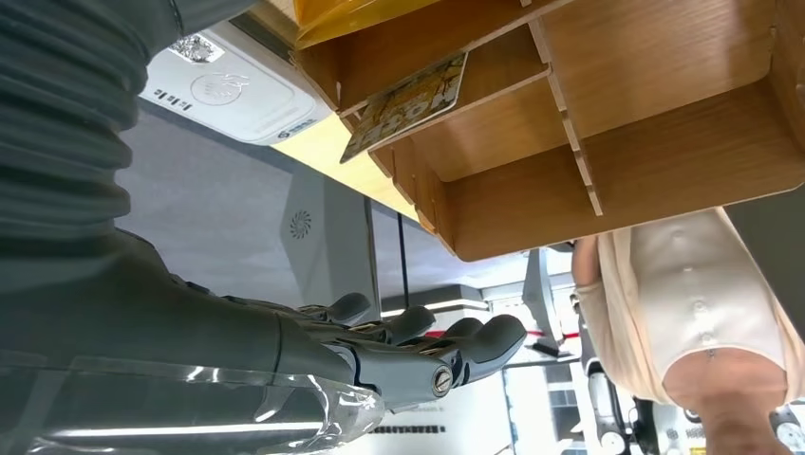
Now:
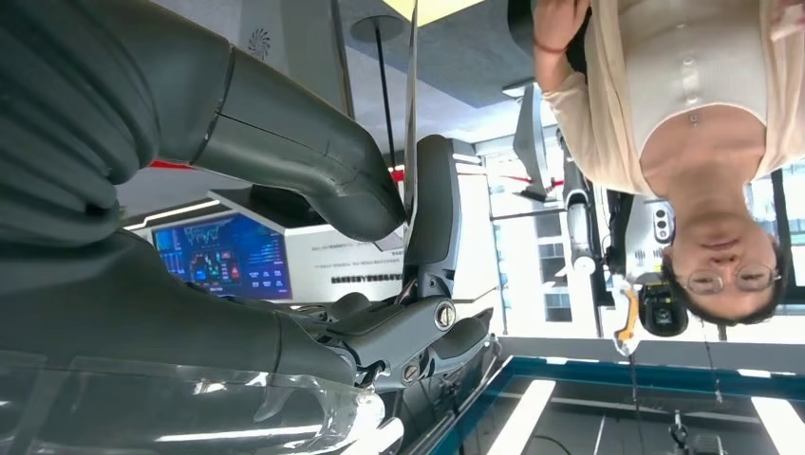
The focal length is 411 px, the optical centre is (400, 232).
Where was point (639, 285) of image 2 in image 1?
out of view
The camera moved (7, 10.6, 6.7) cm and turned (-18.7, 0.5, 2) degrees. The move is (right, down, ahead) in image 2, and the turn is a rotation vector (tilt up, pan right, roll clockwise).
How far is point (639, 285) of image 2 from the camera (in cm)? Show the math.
Same point in image 1: out of view, so can't triangulate
Depth by eye: about 167.2 cm
